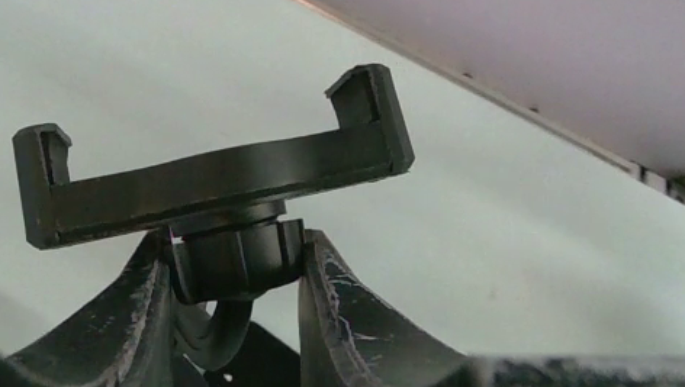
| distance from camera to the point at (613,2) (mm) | 618 |
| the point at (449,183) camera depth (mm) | 562 |
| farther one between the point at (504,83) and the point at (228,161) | point at (504,83) |
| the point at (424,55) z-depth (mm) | 678 |
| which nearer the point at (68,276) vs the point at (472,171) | point at (68,276) |
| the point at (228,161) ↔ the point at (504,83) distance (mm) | 644 |
